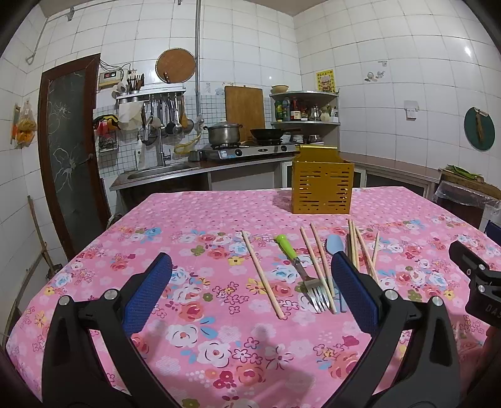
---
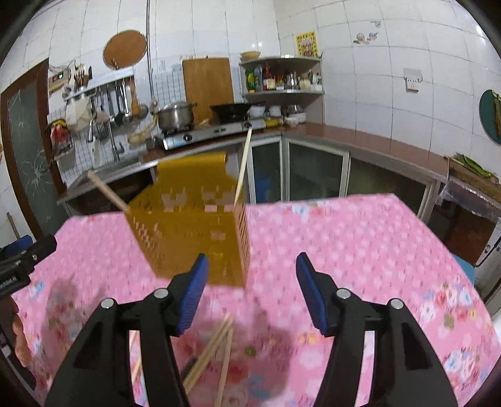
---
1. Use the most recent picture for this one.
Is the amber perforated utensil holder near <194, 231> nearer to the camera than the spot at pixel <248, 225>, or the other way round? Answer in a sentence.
The amber perforated utensil holder near <194, 231> is in front.
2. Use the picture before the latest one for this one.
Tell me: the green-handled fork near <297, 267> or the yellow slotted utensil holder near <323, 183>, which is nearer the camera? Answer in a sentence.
The green-handled fork is nearer the lens.
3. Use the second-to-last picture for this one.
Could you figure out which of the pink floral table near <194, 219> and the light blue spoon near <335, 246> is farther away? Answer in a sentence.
The pink floral table is further away.
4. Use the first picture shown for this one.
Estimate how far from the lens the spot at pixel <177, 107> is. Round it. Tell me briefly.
Looks like 140 centimetres.
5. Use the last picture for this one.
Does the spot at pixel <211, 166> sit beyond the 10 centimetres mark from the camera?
Yes.
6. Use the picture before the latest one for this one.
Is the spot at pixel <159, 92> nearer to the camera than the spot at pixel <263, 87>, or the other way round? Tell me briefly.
the spot at pixel <159, 92>
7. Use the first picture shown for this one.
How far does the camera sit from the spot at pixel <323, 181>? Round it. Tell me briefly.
Looks like 44 centimetres.
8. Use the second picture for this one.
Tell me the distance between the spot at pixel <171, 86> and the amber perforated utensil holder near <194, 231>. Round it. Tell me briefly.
About 154 centimetres apart.
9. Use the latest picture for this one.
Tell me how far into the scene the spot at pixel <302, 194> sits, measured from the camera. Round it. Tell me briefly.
Close to 142 centimetres.
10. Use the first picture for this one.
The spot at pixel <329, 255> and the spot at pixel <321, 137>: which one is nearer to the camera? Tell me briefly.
the spot at pixel <329, 255>
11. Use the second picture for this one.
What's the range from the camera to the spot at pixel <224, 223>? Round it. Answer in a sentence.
Its depth is about 20 centimetres.
